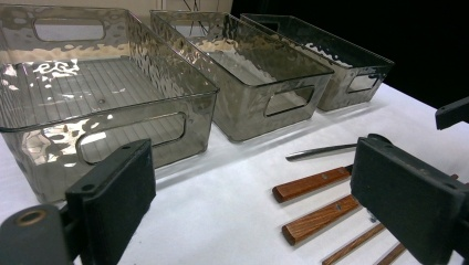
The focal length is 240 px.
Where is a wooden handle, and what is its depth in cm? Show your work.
Location: (296, 231)
Edge pixels: (316, 211), (324, 226)
Apparent size = sqrt((324 - 316)**2 + (226 - 211)**2) = 17 px
True size ~ 1.4 cm
Depth = focal length * true size / apparent size = 240 * 1.4 / 17 = 19.8 cm
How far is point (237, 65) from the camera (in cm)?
46.2
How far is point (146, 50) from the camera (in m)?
0.334
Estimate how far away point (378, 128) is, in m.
0.375
